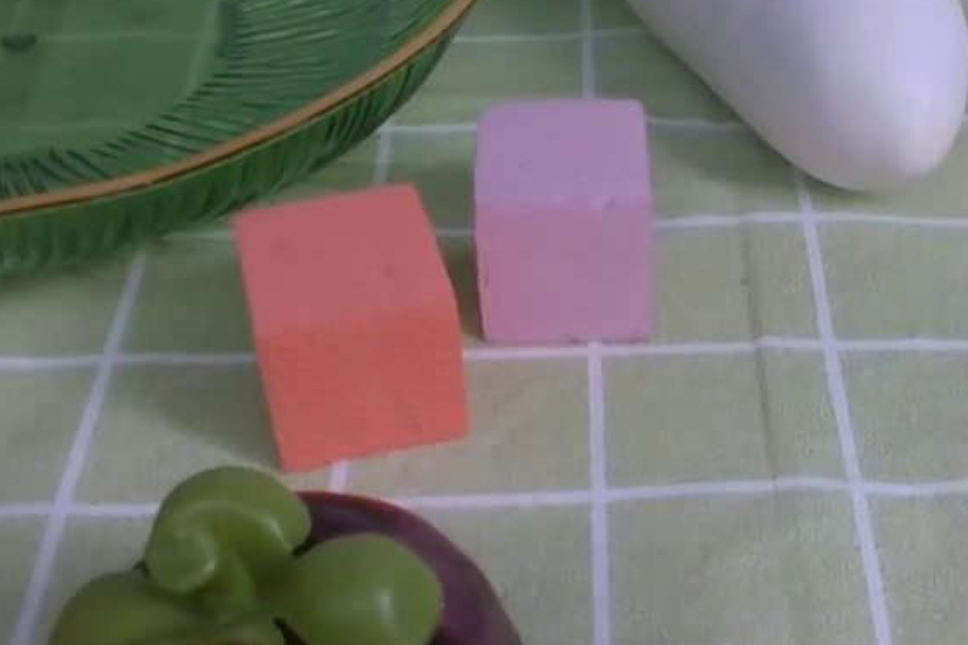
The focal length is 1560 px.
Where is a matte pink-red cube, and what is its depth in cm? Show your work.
Position in the image: (566, 172)
Endpoints: (561, 101), (568, 342)
Size in pixels = sqrt((568 - 561)^2 + (342 - 101)^2) = 241 px
Physical size: about 4.8 cm
Depth = focal length * physical size / size in pixels = 1560 * 4.8 / 241 = 31.1 cm
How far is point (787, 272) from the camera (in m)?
0.331
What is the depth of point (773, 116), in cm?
33.7
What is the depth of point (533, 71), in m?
0.384
